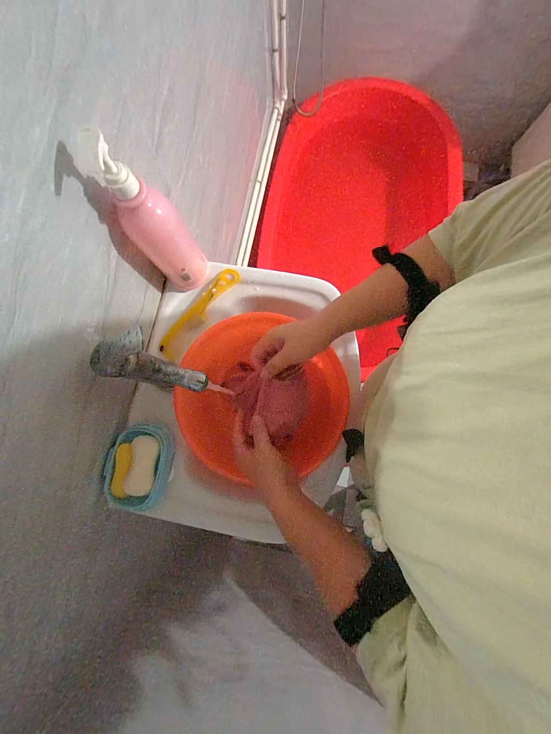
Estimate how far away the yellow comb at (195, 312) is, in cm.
54.3
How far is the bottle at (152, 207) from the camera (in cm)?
42.5
